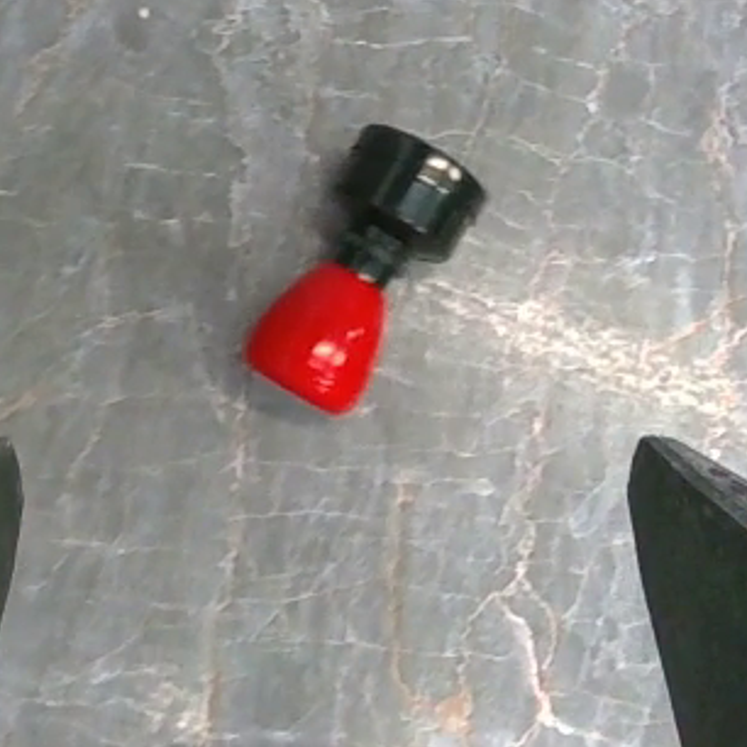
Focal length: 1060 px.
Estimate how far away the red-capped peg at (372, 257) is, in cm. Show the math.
Actual size ≈ 7.9 cm
Opposite edges: (297, 393), (433, 148)
Apparent size = √((433 − 297)² + (393 − 148)²) = 280 px
Distance from the camera = focal length × actual size / apparent size = 1060 × 7.9 / 280 = 29.9 cm
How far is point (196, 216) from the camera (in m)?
0.316
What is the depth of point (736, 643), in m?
0.111
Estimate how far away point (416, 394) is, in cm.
31.5
